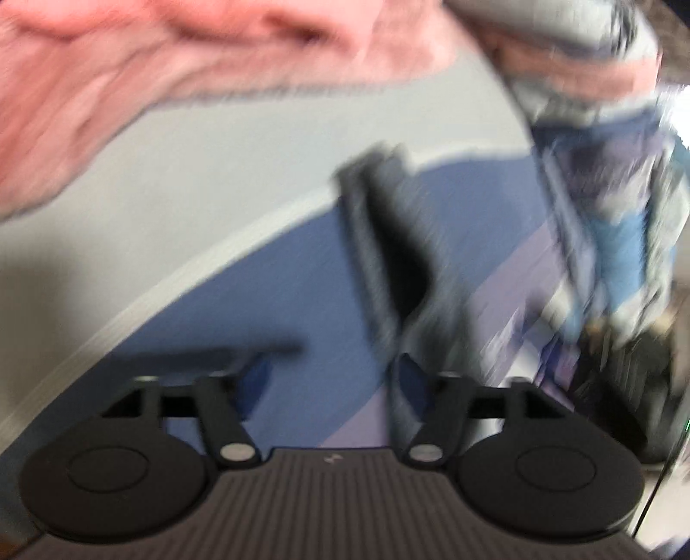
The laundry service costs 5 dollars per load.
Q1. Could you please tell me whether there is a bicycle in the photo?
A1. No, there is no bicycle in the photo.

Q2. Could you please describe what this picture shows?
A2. A black gripper is seen above a surface covered with blue, grey and white striped fabric, with a folded grey fabric item on it, fluffy pink fabric at the upper left and a pile of assorted fabrics along the right side.

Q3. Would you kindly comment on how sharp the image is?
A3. The image is quite blurry, with the fabrics looking soft and out of focus.

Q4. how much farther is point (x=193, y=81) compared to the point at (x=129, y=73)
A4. 3.4 cm

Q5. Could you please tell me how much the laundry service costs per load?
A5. The laundry service costs 5 dollars per load.

